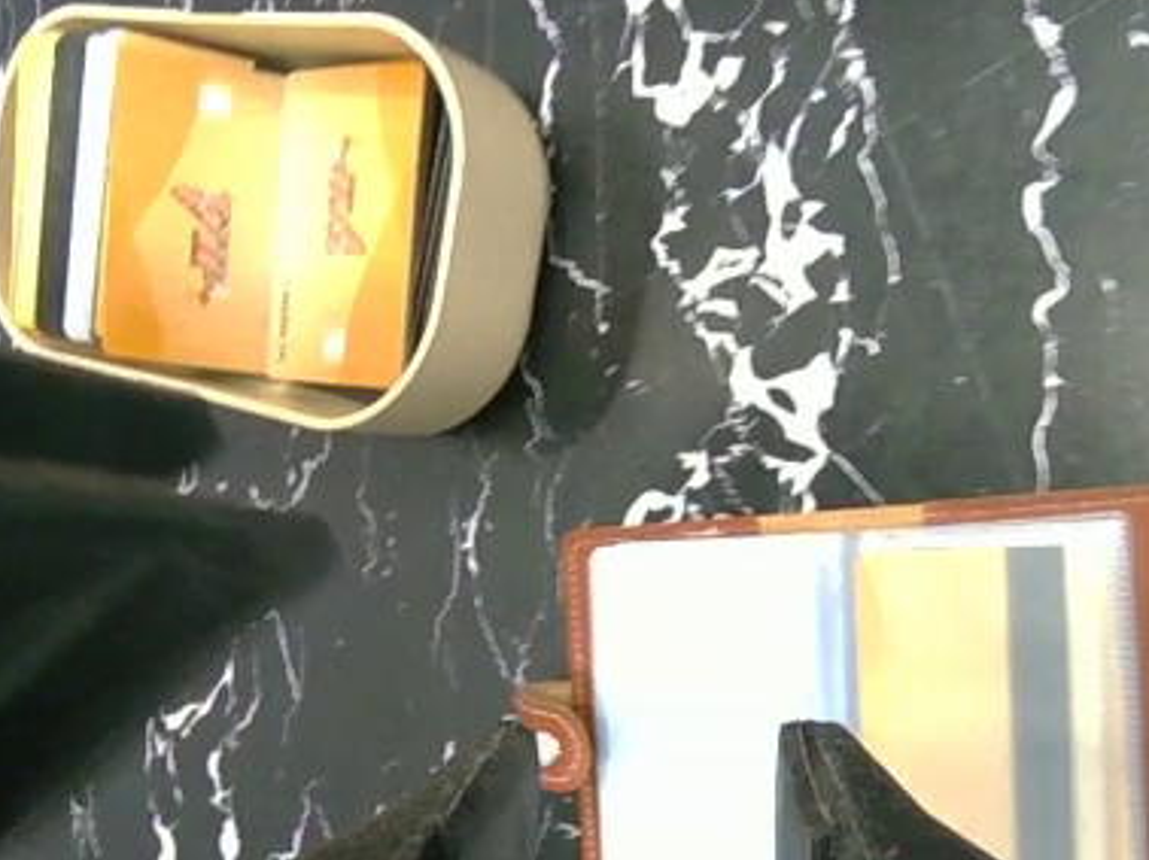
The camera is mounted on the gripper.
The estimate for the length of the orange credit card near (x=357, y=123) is 8.5 cm.
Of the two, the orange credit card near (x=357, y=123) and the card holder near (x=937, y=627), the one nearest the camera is the card holder.
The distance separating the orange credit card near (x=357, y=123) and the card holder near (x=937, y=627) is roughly 20.6 cm.
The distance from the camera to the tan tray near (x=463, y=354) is 29.8 cm.
